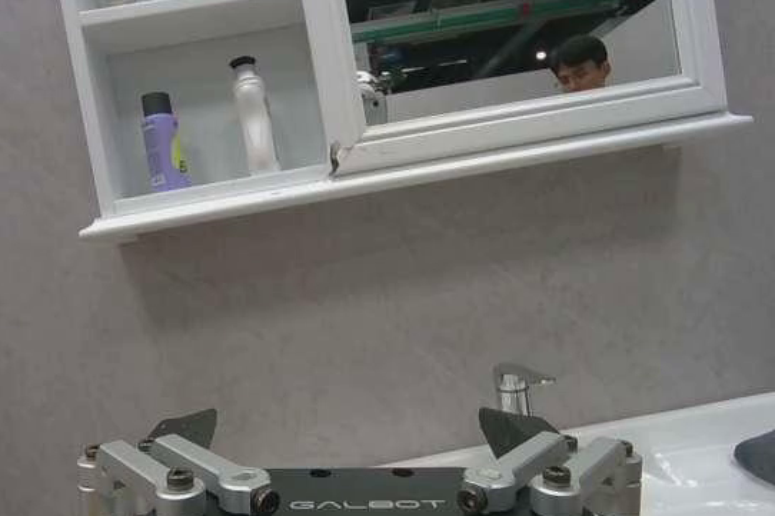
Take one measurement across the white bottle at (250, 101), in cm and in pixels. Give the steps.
Real span ≈ 13.4 cm
Edge pixels: (243, 63), (265, 172)
Span in the image = sqrt((265 - 243)^2 + (172 - 63)^2) = 111 px
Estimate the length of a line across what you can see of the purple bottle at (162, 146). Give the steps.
Real span ≈ 11.5 cm
Edge pixels: (151, 94), (172, 189)
Span in the image = sqrt((172 - 151)^2 + (189 - 94)^2) = 97 px
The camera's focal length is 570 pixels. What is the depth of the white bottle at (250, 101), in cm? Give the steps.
Depth = focal length * real span / span in the image = 570 * 13.4 / 111 = 68.8 cm
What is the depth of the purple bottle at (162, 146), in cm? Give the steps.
Depth = focal length * real span / span in the image = 570 * 11.5 / 97 = 67.6 cm
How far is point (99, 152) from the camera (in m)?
0.65
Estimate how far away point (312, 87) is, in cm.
75.1
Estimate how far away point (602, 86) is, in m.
0.69
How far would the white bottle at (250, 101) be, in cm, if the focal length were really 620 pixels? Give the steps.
Depth = focal length * real span / span in the image = 620 * 13.4 / 111 = 74.8 cm
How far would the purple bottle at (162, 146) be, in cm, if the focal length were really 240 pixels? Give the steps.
Depth = focal length * real span / span in the image = 240 * 11.5 / 97 = 28.5 cm
